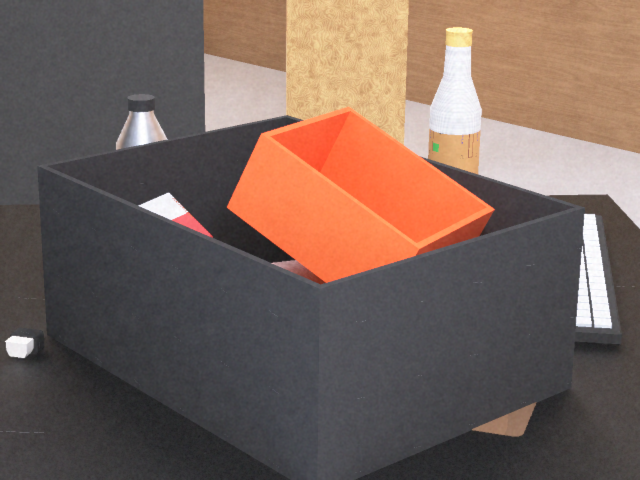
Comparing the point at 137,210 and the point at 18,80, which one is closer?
the point at 137,210

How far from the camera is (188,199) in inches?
56.65

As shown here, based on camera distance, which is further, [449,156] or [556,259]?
[449,156]

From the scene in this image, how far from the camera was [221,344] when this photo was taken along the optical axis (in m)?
1.15

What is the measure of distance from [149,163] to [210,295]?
0.29 m

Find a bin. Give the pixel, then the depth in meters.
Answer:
(334, 215), 1.140 meters

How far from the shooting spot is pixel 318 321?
104.4 cm

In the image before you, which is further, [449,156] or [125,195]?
[449,156]

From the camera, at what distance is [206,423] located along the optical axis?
1.19 metres

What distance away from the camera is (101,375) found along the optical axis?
1291 millimetres

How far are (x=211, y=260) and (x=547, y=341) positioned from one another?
0.31 m

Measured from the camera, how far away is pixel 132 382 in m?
1.27

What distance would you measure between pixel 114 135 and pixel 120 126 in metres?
0.02

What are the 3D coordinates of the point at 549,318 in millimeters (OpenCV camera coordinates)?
(198, 68, 1228)

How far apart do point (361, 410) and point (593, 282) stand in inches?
18.17

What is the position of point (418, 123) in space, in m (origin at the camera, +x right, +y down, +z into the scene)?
(0.311, -0.368, 4.502)

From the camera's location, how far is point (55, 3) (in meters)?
2.48

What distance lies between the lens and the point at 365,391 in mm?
1097
